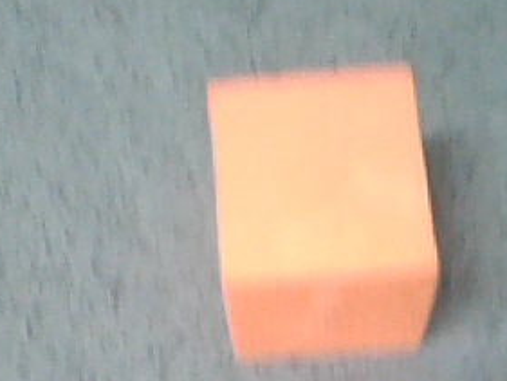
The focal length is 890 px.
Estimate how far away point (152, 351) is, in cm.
29.0
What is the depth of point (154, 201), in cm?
31.5
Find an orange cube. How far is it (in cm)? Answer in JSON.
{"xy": [327, 246], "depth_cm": 23.6}
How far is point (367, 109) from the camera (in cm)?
25.3
